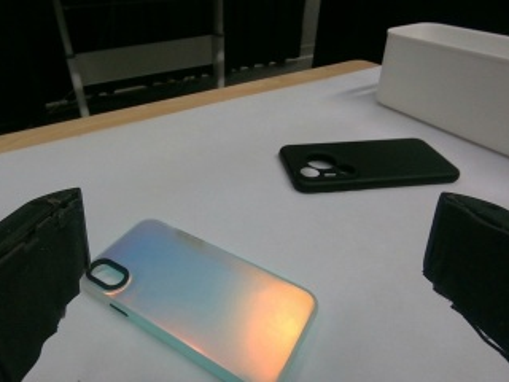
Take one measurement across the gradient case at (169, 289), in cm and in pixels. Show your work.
Physical span ≈ 14.8 cm
Opposite edges: (100, 256), (297, 350)
Span in pixels = √((297 − 100)² + (350 − 256)²) = 218 px
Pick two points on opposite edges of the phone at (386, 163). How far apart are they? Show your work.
Physical span ≈ 16.4 cm
Opposite edges: (286, 169), (446, 160)
Span in pixels = √((446 − 286)² + (169 − 160)²) = 160 px
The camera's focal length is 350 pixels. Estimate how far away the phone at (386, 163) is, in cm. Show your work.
Depth = focal length × physical span ÷ span in pixels = 350 × 16.4 ÷ 160 = 35.9 cm
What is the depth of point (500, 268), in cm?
7.0
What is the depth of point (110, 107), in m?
2.020
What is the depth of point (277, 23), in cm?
251.8
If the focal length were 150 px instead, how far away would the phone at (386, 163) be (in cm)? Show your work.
Depth = focal length × physical span ÷ span in pixels = 150 × 16.4 ÷ 160 = 15.4 cm
